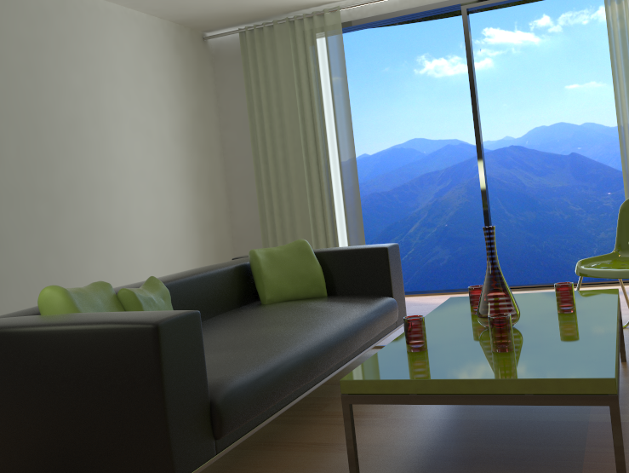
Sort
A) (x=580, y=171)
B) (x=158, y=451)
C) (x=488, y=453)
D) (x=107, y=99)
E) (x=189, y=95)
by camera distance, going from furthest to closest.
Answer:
(x=580, y=171), (x=189, y=95), (x=107, y=99), (x=488, y=453), (x=158, y=451)

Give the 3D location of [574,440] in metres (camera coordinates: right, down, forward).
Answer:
(0.90, 0.70, 2.66)

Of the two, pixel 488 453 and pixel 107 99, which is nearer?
pixel 488 453

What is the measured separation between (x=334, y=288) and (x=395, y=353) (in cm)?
172

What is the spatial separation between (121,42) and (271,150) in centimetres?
171

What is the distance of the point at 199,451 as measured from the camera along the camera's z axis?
2.31m

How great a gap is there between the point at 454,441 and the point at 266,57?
4.82 meters

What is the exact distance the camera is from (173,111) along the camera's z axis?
6.50 meters

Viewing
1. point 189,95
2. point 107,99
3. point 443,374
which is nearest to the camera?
point 443,374

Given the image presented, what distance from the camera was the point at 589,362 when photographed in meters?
2.30

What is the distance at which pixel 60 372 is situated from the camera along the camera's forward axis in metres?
2.28

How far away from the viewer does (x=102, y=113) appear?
18.3 feet

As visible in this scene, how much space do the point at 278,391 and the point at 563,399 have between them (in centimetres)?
103

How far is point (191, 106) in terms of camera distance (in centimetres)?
678

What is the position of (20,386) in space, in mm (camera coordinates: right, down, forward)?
(-916, 467, 2346)

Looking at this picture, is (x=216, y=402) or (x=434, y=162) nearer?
(x=216, y=402)

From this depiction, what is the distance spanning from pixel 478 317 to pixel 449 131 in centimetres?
982

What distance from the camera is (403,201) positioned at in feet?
41.3

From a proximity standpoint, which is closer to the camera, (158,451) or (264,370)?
(158,451)

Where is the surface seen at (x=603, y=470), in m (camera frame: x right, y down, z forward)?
(0.89, 0.71, 2.37)

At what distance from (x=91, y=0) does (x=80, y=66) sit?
0.57 m

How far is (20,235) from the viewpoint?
15.5 feet

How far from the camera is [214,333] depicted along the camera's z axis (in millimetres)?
3413
